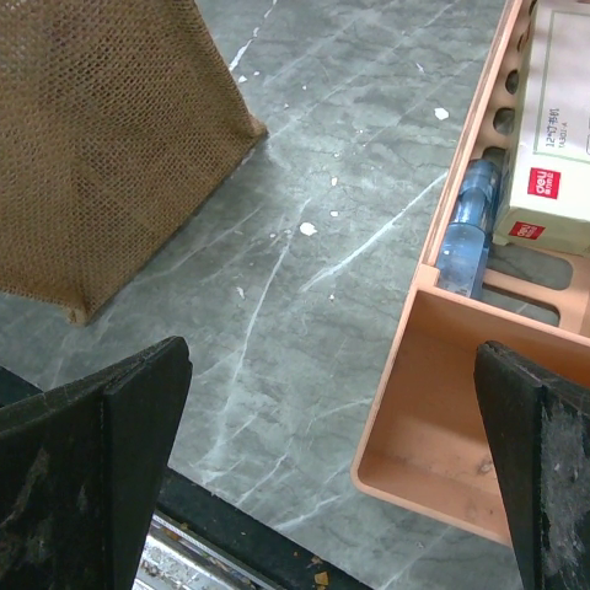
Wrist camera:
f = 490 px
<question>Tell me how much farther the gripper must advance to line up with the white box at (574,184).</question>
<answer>79 millimetres</answer>
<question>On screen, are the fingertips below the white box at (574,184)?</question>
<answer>Yes</answer>
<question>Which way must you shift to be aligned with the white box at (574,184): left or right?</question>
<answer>Right</answer>
